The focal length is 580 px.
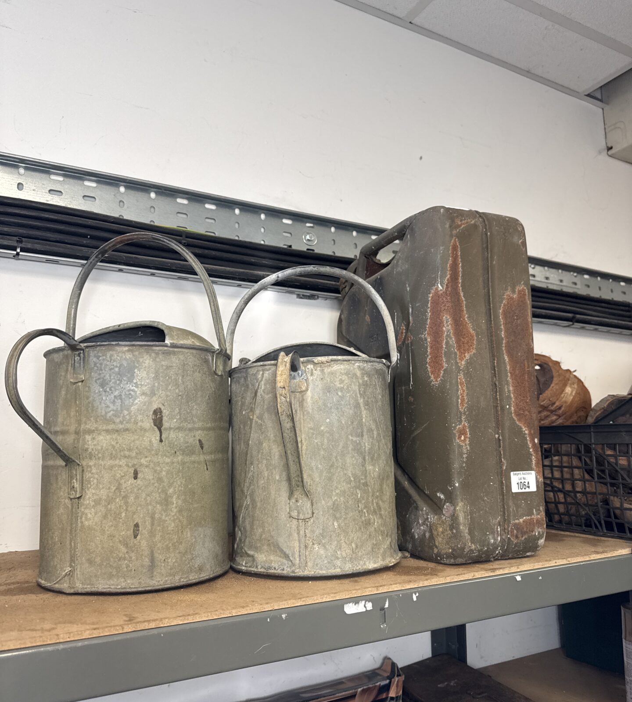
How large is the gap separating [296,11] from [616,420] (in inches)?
51.6

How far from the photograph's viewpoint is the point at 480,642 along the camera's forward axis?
1.53 meters

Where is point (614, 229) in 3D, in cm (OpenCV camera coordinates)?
(108, -44, 210)

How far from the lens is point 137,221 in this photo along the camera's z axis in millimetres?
1209

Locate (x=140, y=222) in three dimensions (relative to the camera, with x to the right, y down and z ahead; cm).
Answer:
(-37, -27, 121)

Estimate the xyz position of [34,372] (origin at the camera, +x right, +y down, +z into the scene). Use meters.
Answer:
(-0.54, 0.04, 1.11)

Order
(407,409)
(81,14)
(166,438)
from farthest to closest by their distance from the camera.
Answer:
(81,14), (407,409), (166,438)

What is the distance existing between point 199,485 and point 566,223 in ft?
5.36

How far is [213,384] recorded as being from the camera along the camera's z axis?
3.02 ft

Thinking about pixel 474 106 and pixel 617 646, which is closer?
pixel 617 646

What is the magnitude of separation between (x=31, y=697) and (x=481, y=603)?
60 centimetres

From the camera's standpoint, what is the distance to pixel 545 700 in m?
1.30

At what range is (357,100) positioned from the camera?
159 cm

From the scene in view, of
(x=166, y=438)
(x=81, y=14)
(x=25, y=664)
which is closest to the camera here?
(x=25, y=664)

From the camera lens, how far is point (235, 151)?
1383 millimetres

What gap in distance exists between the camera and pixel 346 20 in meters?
1.61

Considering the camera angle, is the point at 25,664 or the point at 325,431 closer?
the point at 25,664

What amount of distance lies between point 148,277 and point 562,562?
3.16 ft

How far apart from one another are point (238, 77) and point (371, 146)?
0.40 metres

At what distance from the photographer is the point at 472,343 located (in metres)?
0.98

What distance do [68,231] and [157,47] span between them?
1.70ft

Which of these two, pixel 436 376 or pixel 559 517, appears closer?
pixel 436 376

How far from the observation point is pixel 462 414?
37.4 inches
